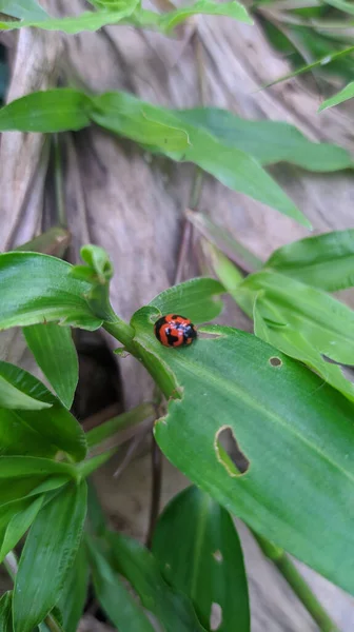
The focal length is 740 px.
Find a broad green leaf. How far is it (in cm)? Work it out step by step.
Location: (195, 150)
Edges: (98, 97), (309, 223)
Size in the image = sqrt((309 - 98)^2 + (223 - 97)^2) = 246 px
Real size ≈ 4.2 cm
Depth = focal length * real size / size in the image = 740 * 4.2 / 246 = 12.6 cm
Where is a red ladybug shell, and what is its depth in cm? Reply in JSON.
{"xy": [175, 331], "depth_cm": 10.0}
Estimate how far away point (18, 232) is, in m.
0.125
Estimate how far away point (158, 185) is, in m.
0.136
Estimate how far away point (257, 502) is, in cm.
8.8
